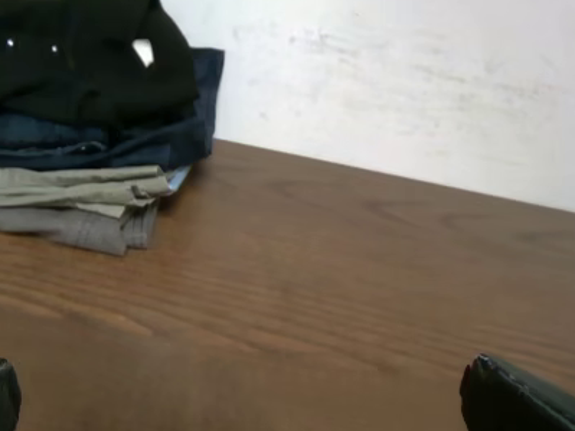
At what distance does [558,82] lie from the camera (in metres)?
0.58

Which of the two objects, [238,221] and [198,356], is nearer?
[198,356]

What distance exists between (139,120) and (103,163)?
46mm

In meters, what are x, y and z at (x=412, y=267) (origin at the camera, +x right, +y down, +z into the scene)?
(0.118, 0.049, 0.459)

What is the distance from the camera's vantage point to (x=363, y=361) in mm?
339

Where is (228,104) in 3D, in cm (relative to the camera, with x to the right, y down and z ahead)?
(-7.4, -13.7, 57.6)

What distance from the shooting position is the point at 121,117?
0.36 m

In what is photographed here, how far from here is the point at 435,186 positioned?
0.64 m

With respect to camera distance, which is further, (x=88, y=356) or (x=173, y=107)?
(x=173, y=107)

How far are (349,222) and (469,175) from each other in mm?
231

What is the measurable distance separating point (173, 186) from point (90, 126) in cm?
8.7

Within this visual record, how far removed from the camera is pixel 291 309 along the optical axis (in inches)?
14.41

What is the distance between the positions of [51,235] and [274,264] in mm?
184

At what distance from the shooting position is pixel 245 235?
17.00 inches

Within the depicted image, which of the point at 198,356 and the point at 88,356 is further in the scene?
the point at 198,356

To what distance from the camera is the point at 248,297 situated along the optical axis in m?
0.36

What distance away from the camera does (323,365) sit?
12.83 inches
